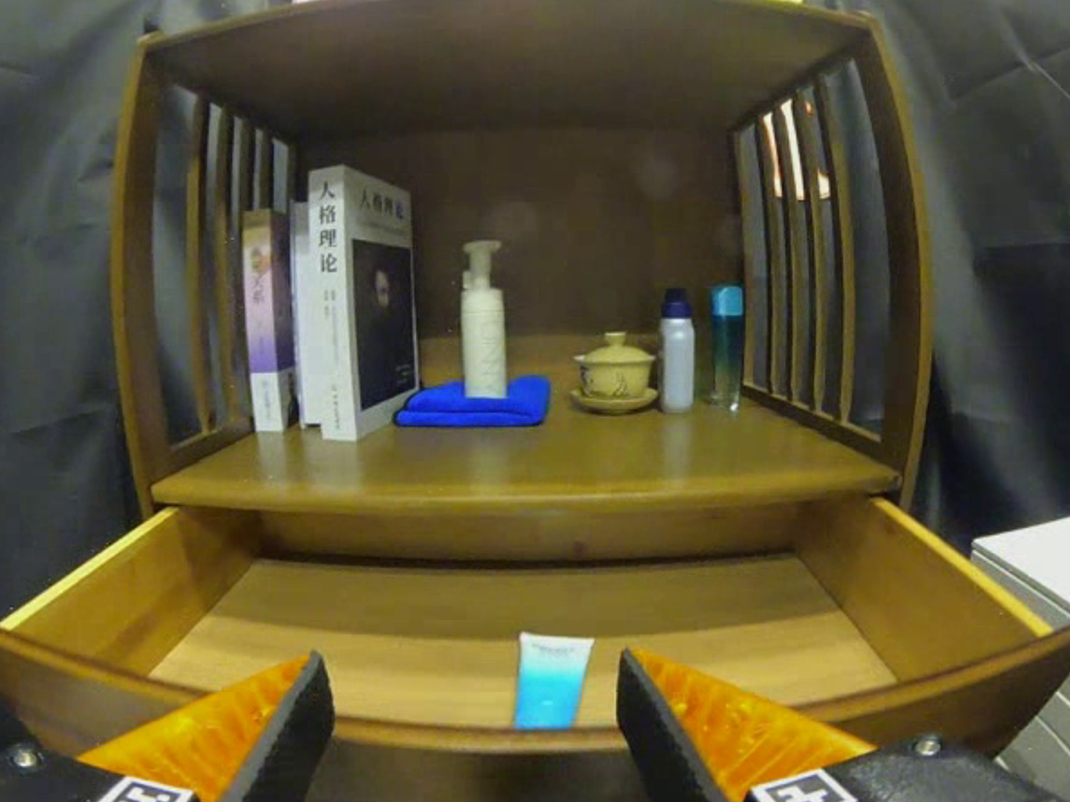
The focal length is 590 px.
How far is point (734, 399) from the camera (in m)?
0.57
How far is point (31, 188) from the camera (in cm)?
75.9
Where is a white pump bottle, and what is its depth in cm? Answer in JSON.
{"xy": [480, 301], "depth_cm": 56.7}
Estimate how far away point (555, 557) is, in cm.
46.7
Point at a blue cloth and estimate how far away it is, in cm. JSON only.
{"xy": [440, 404], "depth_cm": 55.1}
